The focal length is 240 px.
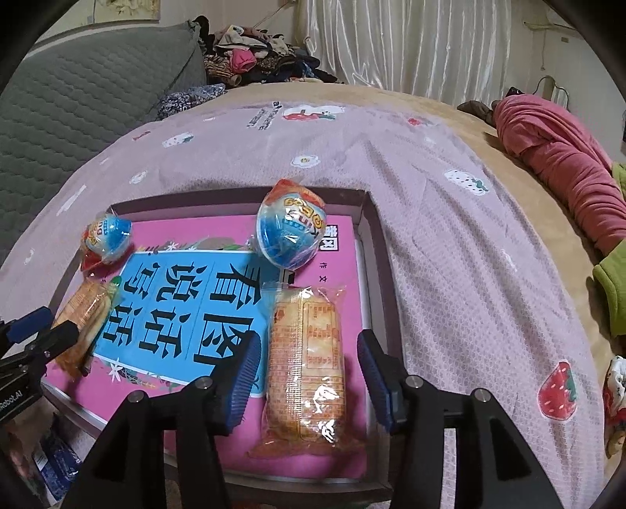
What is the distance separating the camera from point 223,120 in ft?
1.451

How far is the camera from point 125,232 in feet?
0.589

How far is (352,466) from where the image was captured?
0.321 ft

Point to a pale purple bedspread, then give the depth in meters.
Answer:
(450, 255), 0.191 meters

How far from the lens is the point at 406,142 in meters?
0.345

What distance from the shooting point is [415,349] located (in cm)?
14.2

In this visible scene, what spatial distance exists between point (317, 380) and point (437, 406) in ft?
0.198

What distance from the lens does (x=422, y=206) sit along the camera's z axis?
0.760ft

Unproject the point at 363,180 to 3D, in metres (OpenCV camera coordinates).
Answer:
(0.060, -0.105, 0.253)

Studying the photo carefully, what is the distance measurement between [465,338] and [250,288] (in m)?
0.163

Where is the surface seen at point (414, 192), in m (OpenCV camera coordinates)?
(0.119, -0.094, 0.247)

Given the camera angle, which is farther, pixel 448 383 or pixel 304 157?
pixel 304 157

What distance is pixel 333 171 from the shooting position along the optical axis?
262 mm

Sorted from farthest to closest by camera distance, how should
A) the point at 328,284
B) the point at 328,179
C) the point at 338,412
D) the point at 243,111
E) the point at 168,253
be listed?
the point at 243,111 → the point at 328,179 → the point at 168,253 → the point at 328,284 → the point at 338,412

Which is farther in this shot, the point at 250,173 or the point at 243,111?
the point at 243,111

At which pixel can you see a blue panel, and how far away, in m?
(176,309), 0.162 m

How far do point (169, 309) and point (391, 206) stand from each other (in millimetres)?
224

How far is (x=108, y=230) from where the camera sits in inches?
6.49

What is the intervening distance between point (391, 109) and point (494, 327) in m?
0.643
